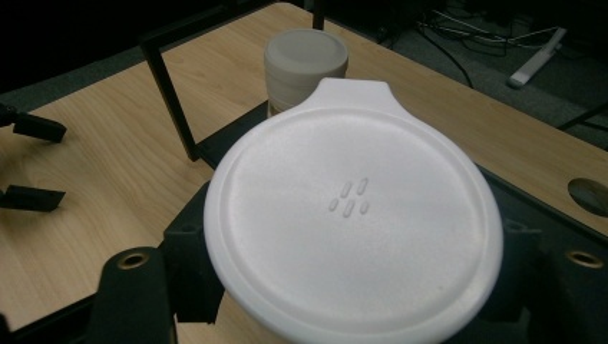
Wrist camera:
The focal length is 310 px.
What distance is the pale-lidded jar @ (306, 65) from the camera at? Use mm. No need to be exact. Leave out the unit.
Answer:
195
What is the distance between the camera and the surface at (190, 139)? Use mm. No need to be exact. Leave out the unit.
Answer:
316
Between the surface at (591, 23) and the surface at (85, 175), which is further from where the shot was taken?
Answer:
surface at (591, 23)
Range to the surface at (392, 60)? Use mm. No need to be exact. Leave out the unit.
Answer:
473
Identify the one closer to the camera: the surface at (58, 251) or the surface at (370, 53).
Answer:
surface at (58, 251)
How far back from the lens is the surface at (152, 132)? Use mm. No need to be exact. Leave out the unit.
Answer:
363
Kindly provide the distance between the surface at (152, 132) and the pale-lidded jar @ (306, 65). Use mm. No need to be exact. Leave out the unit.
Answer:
246
